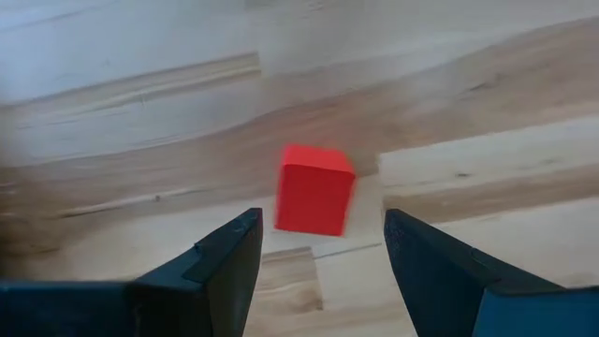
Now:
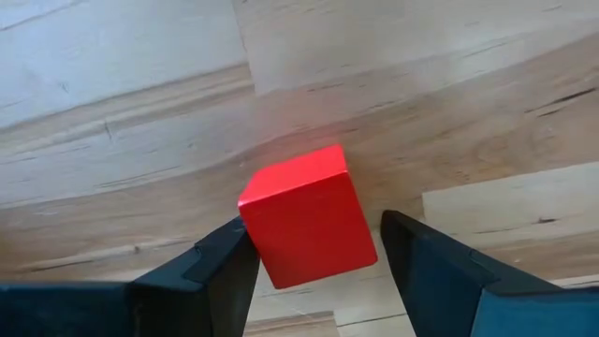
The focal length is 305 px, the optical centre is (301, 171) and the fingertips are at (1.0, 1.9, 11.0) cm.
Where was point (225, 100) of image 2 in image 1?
[237, 80]
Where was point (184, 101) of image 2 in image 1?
[205, 79]
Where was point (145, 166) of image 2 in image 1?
[170, 129]
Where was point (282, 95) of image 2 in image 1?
[281, 78]
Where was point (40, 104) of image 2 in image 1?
[85, 77]
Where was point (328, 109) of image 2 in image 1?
[315, 89]
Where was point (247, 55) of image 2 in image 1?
[257, 47]
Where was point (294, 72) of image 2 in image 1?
[291, 61]
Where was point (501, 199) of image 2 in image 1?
[433, 159]
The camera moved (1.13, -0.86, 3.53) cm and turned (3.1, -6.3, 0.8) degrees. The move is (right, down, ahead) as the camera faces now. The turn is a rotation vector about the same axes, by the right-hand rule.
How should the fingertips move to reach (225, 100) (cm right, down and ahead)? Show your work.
Match in image 1: (237, 80)
Lens distortion: small
Corrected for the turn = (237, 80) rotated by (-3.1, 6.3, -0.8) degrees = (271, 100)
Shift in x = 271 - 225 = 46 px
Pixels from centre = 271 - 301 = -30 px
Depth = (focal length * move right - pixels from centre * move ahead) / shift = (305 * 1.13 - (-30) * 3.53) / 46 = (344.65 - (-105.9)) / 46 = 450.55 / 46 = 9.8 cm
Right of the camera = (x - centre x) * depth / focal length = (225 - 301) * 9.8 / 305 = -2.4 cm
Down from the camera = (y - centre y) * depth / focal length = (100 - 171) * 9.8 / 305 = -2.3 cm
From the fingertips = (right, down, depth) - fingertips = (-2.4, -2.3, 9.8) - (1.0, 1.9, 11.0) = (-3.4, -4.2, -1.2) cm
Would the fingertips close on that exact spot? no
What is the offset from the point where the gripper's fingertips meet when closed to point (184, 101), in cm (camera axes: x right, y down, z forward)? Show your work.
Match in image 1: (205, 79)
Lens distortion: small
Corrected for the turn = (205, 79) rotated by (-3.1, 6.3, -0.8) degrees = (241, 100)
Shift in x = 241 - 184 = 57 px
Pixels from centre = 241 - 301 = -60 px
Depth = (focal length * move right - pixels from centre * move ahead) / shift = (305 * 1.13 - (-60) * 3.53) / 57 = (344.65 - (-211.8)) / 57 = 556.45 / 57 = 9.8 cm
Right of the camera = (x - centre x) * depth / focal length = (184 - 301) * 9.8 / 305 = -3.8 cm
Down from the camera = (y - centre y) * depth / focal length = (101 - 171) * 9.8 / 305 = -2.2 cm
From the fingertips = (right, down, depth) - fingertips = (-3.8, -2.2, 9.8) - (1.0, 1.9, 11.0) = (-4.8, -4.1, -1.2) cm
Would the fingertips close on that exact spot? no
